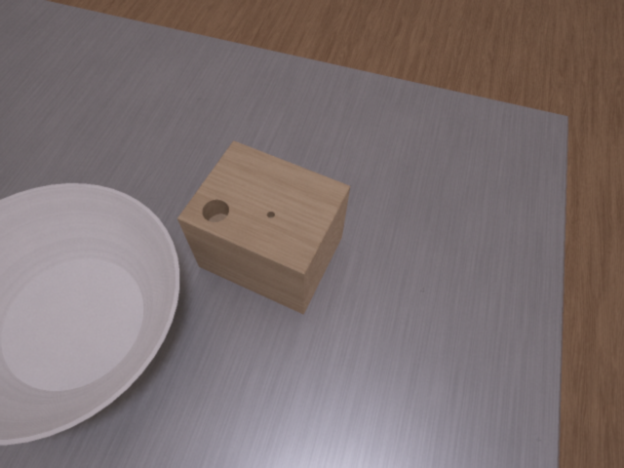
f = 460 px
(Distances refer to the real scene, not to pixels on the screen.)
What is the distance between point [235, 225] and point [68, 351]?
~131 mm
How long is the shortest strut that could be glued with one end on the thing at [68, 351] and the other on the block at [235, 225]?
~8 mm
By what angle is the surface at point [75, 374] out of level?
~0°
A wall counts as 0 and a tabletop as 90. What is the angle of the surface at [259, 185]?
~90°
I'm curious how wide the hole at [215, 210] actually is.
~15 mm
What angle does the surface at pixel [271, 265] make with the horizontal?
~89°
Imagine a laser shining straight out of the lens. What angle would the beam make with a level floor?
~61°
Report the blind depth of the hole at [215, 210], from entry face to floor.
~16 mm
